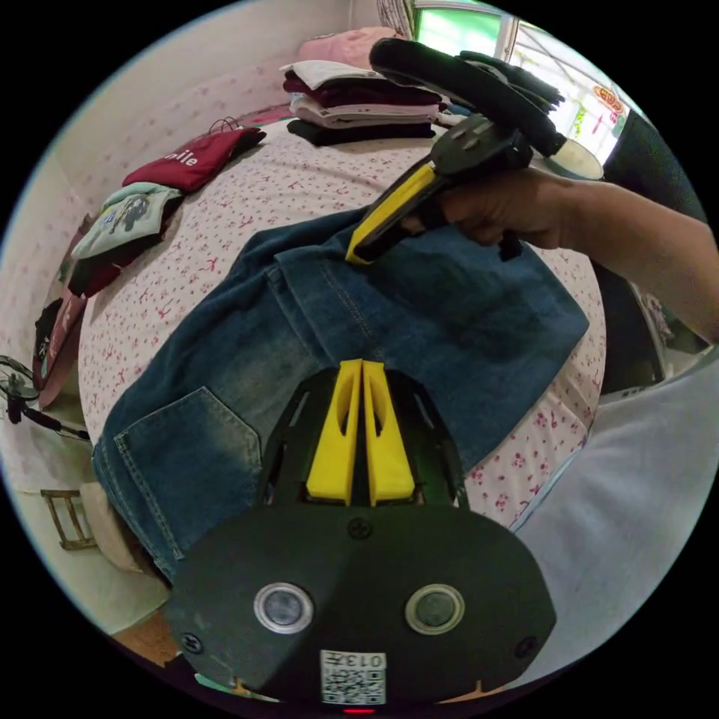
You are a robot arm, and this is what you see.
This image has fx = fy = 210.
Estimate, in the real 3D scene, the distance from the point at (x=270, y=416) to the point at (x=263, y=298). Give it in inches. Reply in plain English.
The straight-line distance between the point at (x=270, y=416) and the point at (x=263, y=298) is 5.4 inches.
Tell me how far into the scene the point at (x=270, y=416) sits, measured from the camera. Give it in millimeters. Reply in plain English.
The point at (x=270, y=416) lies at roughly 199 millimeters from the camera.
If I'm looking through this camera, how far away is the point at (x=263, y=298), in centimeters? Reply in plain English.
Seen from the camera, the point at (x=263, y=298) lies at a depth of 22.8 centimeters.
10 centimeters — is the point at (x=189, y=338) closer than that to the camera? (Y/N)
N
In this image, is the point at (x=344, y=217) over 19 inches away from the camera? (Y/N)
N
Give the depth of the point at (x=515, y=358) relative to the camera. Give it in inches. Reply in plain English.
The z-distance from the camera to the point at (x=515, y=358) is 7.7 inches.
